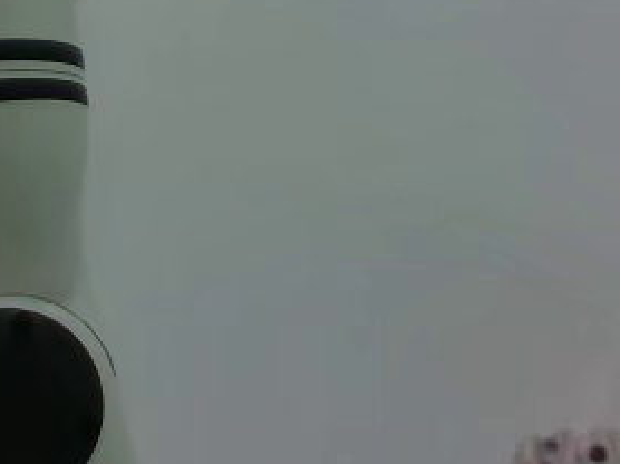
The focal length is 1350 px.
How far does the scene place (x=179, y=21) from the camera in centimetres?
79.4

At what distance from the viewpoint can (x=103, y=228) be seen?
769 millimetres

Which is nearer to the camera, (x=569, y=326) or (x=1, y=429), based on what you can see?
(x=1, y=429)

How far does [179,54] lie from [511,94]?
196 mm

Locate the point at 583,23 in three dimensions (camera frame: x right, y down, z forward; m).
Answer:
(0.160, -0.123, 0.804)

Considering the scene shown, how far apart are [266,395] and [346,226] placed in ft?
0.349

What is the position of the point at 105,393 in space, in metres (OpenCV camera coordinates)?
(-0.064, 0.050, 0.421)

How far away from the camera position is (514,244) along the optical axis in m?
0.779

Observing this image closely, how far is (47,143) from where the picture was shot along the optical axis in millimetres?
434

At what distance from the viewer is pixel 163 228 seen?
0.771m

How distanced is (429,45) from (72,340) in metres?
0.429

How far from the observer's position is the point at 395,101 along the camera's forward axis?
0.790m

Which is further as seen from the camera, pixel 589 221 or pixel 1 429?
pixel 589 221

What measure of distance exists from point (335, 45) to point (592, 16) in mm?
151

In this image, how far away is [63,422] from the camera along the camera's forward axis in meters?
0.416

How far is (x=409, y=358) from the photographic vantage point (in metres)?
0.764
